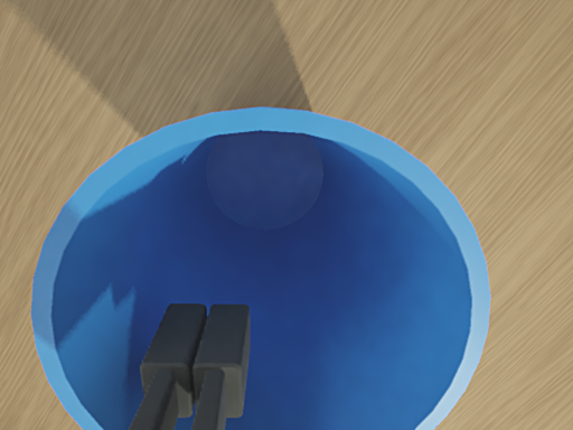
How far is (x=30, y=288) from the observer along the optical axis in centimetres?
18.3

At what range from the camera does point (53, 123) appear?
0.160 meters

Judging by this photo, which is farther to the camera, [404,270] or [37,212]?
[37,212]

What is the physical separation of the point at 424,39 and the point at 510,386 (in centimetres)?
17.4

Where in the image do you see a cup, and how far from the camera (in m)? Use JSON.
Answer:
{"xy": [281, 245], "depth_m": 0.162}

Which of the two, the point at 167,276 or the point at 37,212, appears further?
the point at 37,212

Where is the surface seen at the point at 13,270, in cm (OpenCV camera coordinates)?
(-11.5, 2.3, 18.0)

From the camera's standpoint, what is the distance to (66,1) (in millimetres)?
147

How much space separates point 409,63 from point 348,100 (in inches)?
1.01

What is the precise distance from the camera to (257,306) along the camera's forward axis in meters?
0.131

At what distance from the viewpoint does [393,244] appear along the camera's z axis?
0.335 ft

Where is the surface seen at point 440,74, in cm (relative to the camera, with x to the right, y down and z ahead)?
(5.8, -5.3, 16.1)

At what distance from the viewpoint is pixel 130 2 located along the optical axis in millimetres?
148

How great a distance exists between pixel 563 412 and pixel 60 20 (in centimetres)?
29.1

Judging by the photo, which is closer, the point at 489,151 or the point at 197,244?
the point at 197,244

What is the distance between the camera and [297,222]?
17.3cm

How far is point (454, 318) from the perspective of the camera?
7.6 cm

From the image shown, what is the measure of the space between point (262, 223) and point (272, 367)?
0.075 metres
